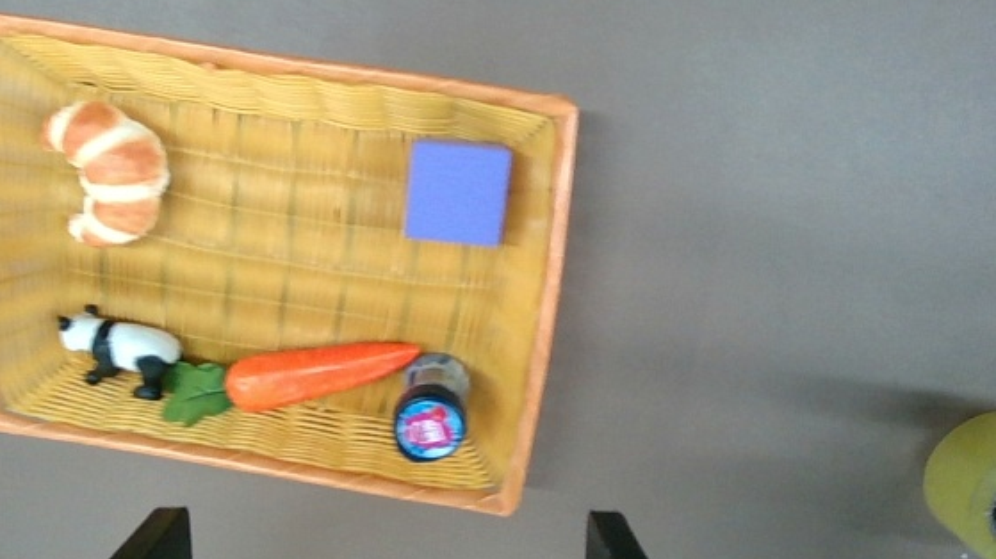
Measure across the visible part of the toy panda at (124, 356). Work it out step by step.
Actual span: about 8.4 cm
Edge pixels: (60, 333), (166, 372)
Span in the image = sqrt((166 - 60)^2 + (372 - 333)^2) = 113 px
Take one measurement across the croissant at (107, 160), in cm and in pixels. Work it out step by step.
Actual span: about 9.6 cm
Edge pixels: (91, 102), (131, 241)
Span in the image = sqrt((131 - 91)^2 + (241 - 102)^2) = 145 px
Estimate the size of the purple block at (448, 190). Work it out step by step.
Actual span: about 6.2 cm
Edge pixels: (408, 186), (507, 196)
Span in the image = sqrt((507 - 408)^2 + (196 - 186)^2) = 100 px
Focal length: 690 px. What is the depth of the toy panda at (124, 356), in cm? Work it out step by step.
Depth = focal length * actual span / span in the image = 690 * 8.4 / 113 = 51.3 cm
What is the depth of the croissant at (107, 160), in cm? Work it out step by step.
Depth = focal length * actual span / span in the image = 690 * 9.6 / 145 = 45.7 cm
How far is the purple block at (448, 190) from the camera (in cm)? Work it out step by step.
Depth = focal length * actual span / span in the image = 690 * 6.2 / 100 = 42.8 cm
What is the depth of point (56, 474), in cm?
57.1
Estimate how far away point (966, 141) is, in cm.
46.8
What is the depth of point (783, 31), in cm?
45.8
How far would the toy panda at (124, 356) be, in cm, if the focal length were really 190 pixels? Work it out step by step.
Depth = focal length * actual span / span in the image = 190 * 8.4 / 113 = 14.1 cm
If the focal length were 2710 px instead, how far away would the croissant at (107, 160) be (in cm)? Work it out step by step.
Depth = focal length * actual span / span in the image = 2710 * 9.6 / 145 = 179.4 cm
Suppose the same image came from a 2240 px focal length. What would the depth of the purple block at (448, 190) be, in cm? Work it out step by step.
Depth = focal length * actual span / span in the image = 2240 * 6.2 / 100 = 138.9 cm
